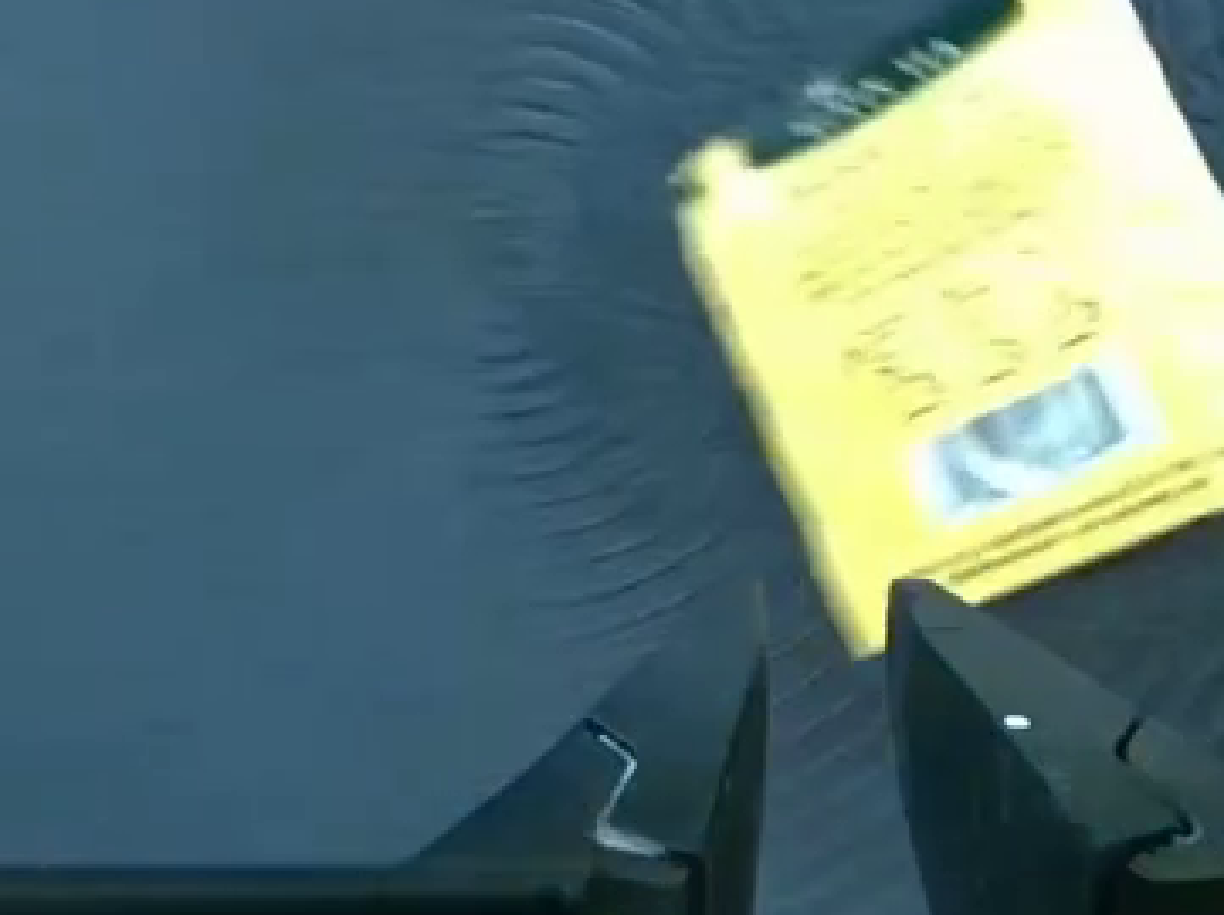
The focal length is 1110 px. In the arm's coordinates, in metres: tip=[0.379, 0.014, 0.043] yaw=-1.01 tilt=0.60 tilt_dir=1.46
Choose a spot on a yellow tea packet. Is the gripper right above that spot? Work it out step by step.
Yellow tea packet: at (1015, 425)
Where the gripper would land: (981, 592)
Gap right in the picture ≈ 0.005 m
Gap up in the picture ≈ 0.023 m
Picture right, in the arm's axes = (cos(yaw), sin(yaw)) = (cos(-1.01), sin(-1.01)) = (0.532, -0.847)
Picture up, in the arm's axes = (-sin(yaw), cos(yaw)) = (0.847, 0.532)
Move = gap right × picture right + gap up × picture up = 0.005 × (0.532, -0.847) + 0.023 × (0.847, 0.532) = (0.022, 0.008) m
Target = tip + move = (0.379, 0.014) + (0.022, 0.008) = (0.401, 0.022) m
Distance to move = √(0.022² + 0.008²) = 0.023 m
Lined up (within 0.02 m)? 0.023 ≥ 0.02, so no
